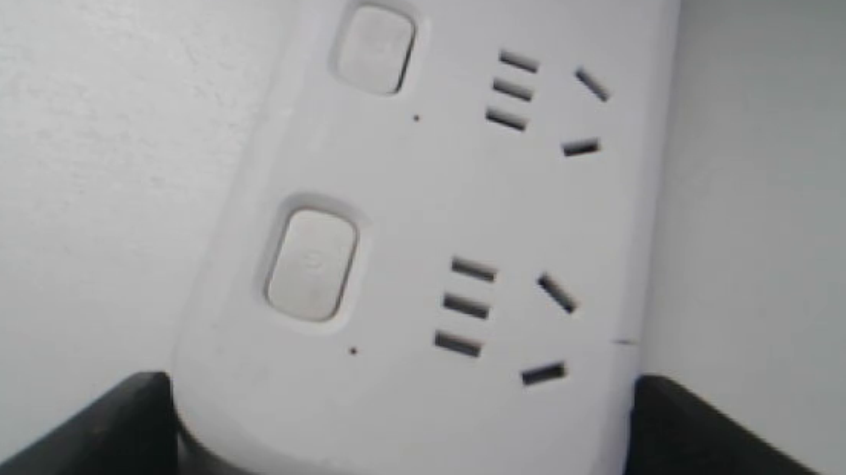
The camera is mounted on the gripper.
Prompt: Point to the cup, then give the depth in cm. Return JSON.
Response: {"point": null, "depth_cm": null}

